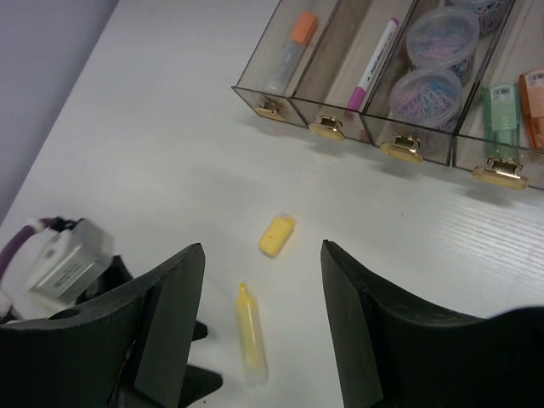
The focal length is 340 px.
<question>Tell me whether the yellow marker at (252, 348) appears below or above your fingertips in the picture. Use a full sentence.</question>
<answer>The yellow marker at (252, 348) appears below the fingertips in the picture.</answer>
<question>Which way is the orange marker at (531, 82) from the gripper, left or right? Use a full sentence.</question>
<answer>Relative to the gripper, the orange marker at (531, 82) is on the right.</answer>
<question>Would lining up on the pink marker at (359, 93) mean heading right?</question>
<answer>Yes.</answer>
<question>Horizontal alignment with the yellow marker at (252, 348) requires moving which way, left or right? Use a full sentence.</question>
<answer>To bring the tool in line with the yellow marker at (252, 348), nudge it left.</answer>
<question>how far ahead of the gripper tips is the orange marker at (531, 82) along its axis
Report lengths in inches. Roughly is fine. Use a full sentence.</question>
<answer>Counting only the direction the gripper points, the orange marker at (531, 82) is ahead of the jaw tips by 7 inches.</answer>
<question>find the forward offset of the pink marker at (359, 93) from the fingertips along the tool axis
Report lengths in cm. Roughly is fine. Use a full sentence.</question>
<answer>The gripper's remaining advance to be level with the pink marker at (359, 93) is 25 centimetres.</answer>
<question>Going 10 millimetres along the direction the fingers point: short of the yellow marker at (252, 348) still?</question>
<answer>Yes.</answer>
